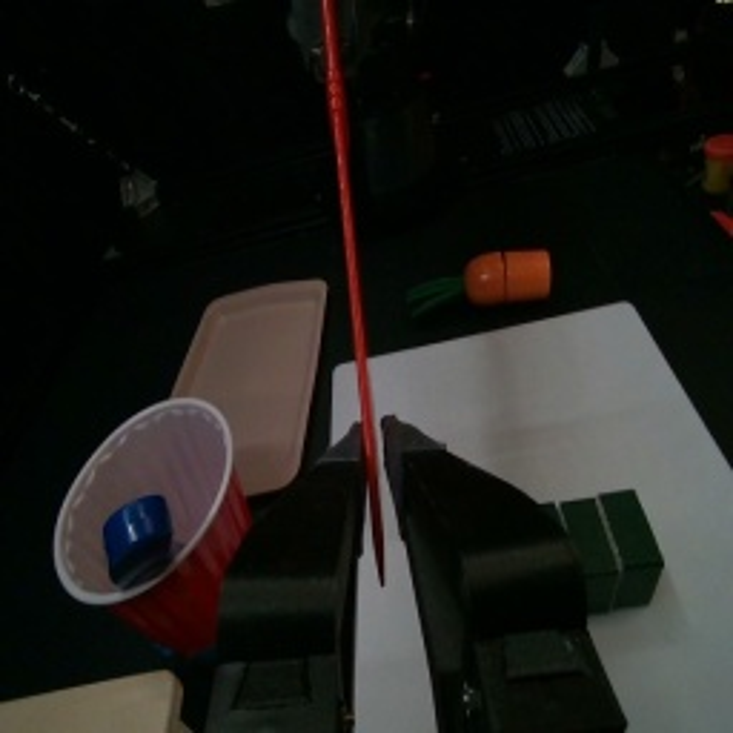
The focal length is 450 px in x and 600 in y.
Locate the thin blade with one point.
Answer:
[345, 201]

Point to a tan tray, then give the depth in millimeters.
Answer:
(247,359), 462 millimeters

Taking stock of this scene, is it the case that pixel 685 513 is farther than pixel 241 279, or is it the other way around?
pixel 241 279

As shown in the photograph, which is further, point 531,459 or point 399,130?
point 399,130

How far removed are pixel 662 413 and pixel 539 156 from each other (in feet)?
1.073

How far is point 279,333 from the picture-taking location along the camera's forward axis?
0.474m

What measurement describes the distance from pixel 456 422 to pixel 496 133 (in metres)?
0.398

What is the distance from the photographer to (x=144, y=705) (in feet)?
0.570

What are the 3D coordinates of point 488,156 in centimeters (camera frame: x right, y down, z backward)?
(16.1, -21.2, -59.3)

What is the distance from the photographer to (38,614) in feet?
1.120

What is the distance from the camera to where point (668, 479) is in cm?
29.8

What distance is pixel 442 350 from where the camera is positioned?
1.348 feet

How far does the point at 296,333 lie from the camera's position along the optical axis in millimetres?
468

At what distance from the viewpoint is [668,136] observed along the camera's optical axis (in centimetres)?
56.1

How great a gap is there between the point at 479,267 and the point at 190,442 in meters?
0.276

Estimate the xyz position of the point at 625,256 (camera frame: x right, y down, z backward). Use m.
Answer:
(0.251, -0.082, -0.432)

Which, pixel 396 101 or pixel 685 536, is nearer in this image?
pixel 685 536

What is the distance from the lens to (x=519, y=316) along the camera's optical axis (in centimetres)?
41.5

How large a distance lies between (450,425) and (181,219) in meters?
0.509

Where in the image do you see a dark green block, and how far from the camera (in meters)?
(605, 545), 0.243 meters
